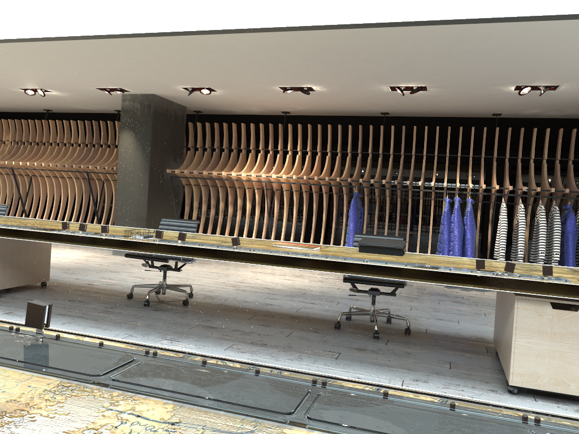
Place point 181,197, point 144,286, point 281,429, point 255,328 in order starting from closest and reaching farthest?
point 281,429 < point 255,328 < point 144,286 < point 181,197

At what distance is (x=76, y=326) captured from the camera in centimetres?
409

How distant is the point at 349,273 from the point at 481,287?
2.78ft

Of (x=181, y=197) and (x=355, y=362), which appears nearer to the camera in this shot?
(x=355, y=362)

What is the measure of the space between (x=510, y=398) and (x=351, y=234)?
4.68 metres

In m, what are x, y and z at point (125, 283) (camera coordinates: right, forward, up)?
(-1.98, 6.07, -0.92)

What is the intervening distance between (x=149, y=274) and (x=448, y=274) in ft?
14.5

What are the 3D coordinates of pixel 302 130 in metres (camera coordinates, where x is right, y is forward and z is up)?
(0.33, 12.57, 1.95)

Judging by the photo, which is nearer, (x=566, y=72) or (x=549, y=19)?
(x=549, y=19)

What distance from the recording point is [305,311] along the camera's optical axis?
518 cm

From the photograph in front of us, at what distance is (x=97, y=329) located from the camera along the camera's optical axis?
4.05m

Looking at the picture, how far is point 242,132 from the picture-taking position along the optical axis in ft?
30.5

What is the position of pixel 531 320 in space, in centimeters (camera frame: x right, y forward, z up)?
(151, 313, -70)

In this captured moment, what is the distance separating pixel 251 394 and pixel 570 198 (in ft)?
24.3

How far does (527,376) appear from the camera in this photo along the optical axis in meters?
3.14

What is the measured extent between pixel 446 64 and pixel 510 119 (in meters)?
4.35

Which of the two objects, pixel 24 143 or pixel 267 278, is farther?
pixel 24 143

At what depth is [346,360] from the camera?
364 centimetres

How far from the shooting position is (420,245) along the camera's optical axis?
590 inches

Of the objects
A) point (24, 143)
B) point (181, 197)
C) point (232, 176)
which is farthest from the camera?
point (24, 143)

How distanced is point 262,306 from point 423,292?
8.58 ft

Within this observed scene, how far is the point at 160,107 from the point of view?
8.64 meters

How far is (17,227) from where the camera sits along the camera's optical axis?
14.2 feet
